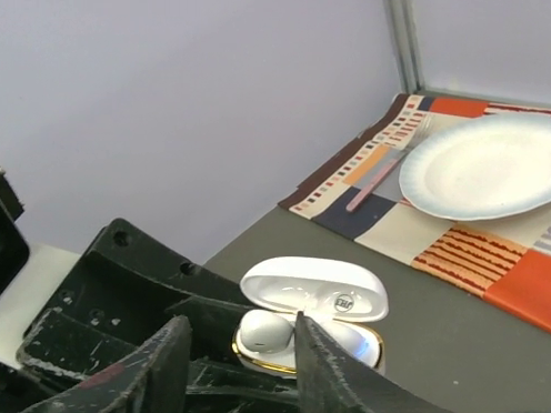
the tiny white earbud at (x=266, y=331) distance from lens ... 155 mm
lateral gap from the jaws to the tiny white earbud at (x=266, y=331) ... 8 mm to the right
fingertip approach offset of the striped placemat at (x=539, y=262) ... 218 mm
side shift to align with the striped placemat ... 307 mm to the right
